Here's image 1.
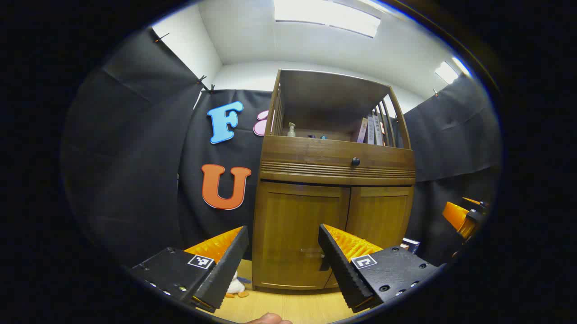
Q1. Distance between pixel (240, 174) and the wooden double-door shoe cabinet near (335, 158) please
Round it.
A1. Roughly 0.54m in a straight line.

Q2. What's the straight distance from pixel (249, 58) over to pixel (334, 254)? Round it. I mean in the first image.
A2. 2.25m

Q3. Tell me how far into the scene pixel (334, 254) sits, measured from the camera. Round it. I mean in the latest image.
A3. Around 0.09m.

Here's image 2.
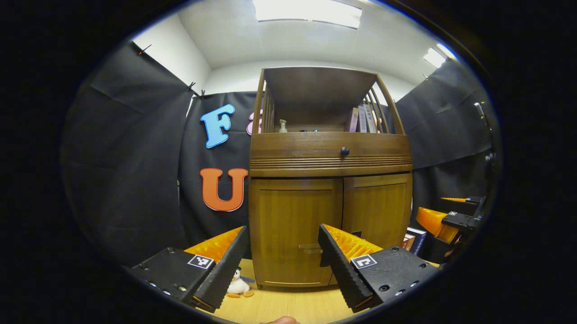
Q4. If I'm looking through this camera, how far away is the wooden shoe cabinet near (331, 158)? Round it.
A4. It's about 0.38m away.

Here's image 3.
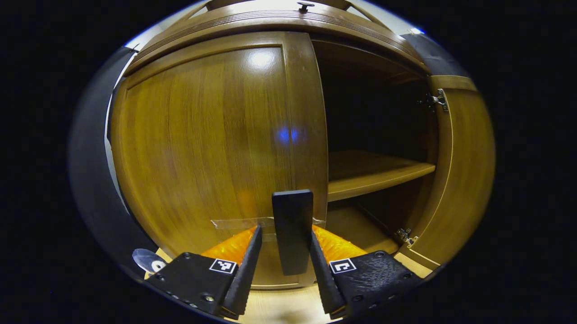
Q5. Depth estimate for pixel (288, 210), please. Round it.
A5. Somewhere near 0.10m.

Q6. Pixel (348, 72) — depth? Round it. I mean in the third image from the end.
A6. Pixel (348, 72) sits about 1.50m away.

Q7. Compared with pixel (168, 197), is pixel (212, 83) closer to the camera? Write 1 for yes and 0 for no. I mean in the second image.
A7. 0

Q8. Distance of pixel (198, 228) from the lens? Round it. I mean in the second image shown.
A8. That's 0.69m.

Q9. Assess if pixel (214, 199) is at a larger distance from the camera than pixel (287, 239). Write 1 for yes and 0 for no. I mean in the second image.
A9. 1

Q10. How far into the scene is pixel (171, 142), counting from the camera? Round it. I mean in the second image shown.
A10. Roughly 0.62m.

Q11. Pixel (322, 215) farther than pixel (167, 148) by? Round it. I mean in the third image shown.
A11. 0.04m.

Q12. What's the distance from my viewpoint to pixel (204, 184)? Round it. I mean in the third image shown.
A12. Estimated at 0.13m.

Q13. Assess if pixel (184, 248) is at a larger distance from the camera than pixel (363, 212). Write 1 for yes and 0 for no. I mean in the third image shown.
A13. 0

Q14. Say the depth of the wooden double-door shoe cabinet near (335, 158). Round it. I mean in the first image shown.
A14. Roughly 0.39m from the viewpoint.

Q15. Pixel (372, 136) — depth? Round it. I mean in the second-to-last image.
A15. Its depth is about 0.38m.

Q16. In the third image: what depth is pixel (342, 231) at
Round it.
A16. Roughly 0.38m from the viewpoint.

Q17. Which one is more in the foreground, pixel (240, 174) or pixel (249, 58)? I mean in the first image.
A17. Pixel (240, 174) is closer.

